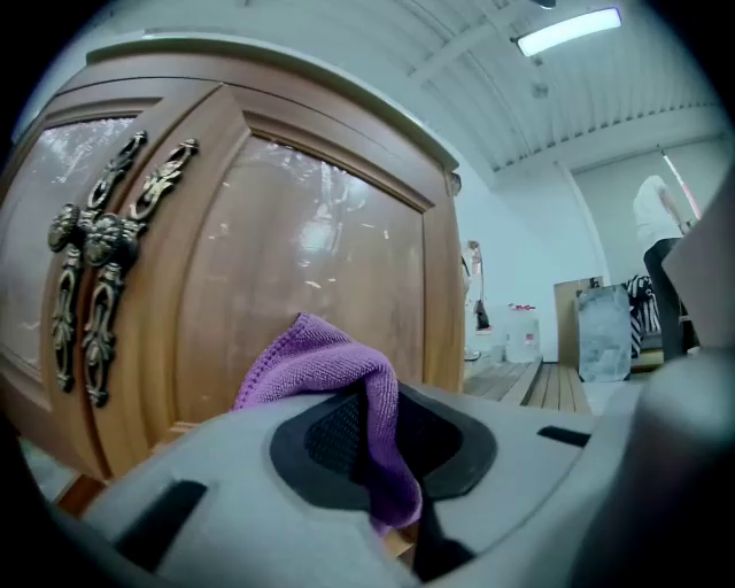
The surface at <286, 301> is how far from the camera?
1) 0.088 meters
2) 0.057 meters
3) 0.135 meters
1)
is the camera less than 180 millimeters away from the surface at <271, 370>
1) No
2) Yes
2)
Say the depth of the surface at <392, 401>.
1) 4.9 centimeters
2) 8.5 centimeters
2)
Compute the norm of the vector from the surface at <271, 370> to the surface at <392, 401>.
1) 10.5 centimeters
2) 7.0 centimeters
2)
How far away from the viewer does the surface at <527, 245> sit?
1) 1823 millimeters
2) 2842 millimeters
1)
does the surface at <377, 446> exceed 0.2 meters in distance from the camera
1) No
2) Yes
1)
